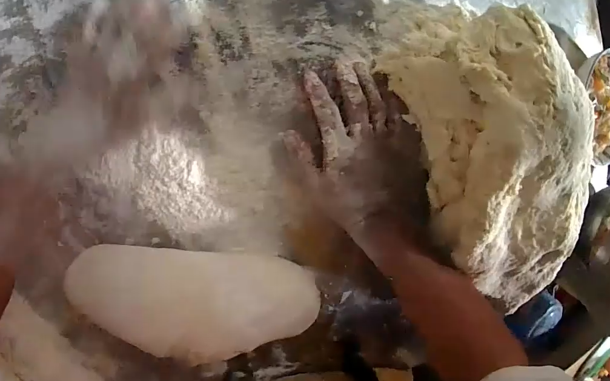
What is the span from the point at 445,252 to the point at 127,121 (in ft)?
1.164

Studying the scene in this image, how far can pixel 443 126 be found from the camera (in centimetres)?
32.6

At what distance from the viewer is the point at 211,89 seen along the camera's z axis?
1.160 feet

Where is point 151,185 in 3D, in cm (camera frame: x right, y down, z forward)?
(-16.2, -0.2, 37.2)

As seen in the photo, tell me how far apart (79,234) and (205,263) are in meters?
0.156

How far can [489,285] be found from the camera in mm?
399

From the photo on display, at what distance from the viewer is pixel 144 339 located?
353 millimetres

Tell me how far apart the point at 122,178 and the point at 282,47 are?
22.0 centimetres

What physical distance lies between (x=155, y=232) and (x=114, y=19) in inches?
9.33

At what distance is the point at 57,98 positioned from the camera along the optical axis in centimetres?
31.4

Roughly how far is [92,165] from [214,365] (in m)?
0.340

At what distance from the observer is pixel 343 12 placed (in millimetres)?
349

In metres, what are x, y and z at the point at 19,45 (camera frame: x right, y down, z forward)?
(-0.299, -0.148, 0.285)

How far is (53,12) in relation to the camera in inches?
11.21

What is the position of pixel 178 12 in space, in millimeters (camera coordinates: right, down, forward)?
(-119, -172, 316)

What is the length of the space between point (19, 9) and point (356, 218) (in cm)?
42.4

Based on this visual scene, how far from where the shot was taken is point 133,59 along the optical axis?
0.964 ft

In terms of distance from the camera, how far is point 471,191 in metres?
0.324

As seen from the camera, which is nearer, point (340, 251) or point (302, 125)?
point (302, 125)
